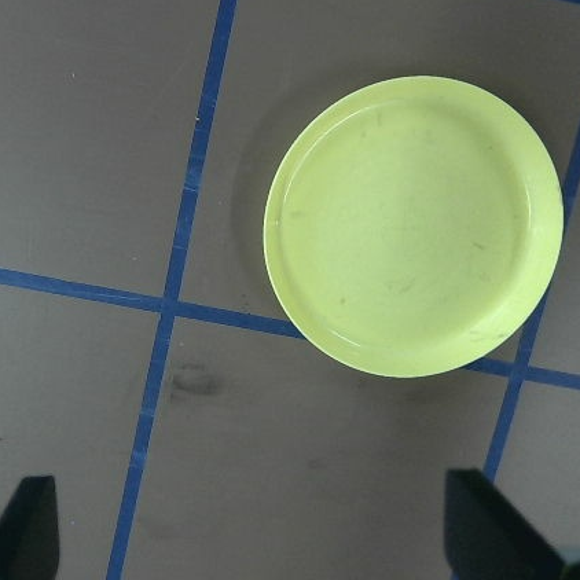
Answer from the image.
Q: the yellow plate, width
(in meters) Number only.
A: 0.185
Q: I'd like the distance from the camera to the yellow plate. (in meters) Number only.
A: 0.403
